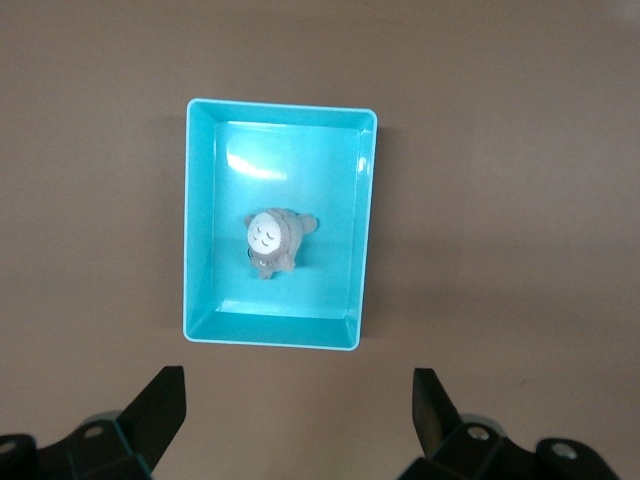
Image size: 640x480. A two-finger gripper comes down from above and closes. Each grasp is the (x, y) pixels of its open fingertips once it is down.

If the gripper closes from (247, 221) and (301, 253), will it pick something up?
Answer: Yes

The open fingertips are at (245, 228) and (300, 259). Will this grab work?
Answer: Yes

